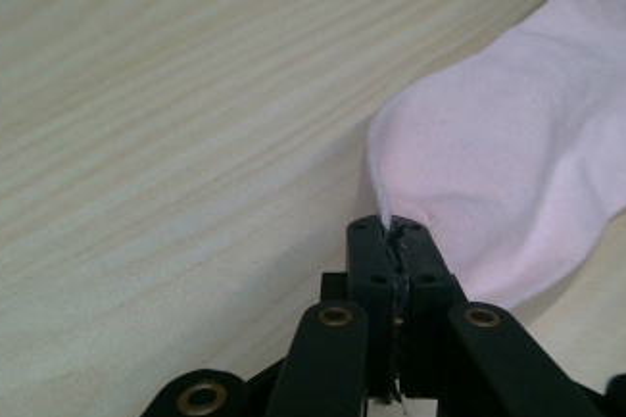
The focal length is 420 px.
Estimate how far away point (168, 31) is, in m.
0.165
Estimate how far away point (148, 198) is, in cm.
13.7
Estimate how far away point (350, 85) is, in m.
0.166
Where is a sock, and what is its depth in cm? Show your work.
Pixel: (600, 104)
Opposite edges: (507, 31), (622, 207)
Apparent size = √((622 - 507)² + (207 - 31)²) = 210 px
True size ≈ 8.2 cm
Distance = focal length × true size / apparent size = 420 × 8.2 / 210 = 16.4 cm
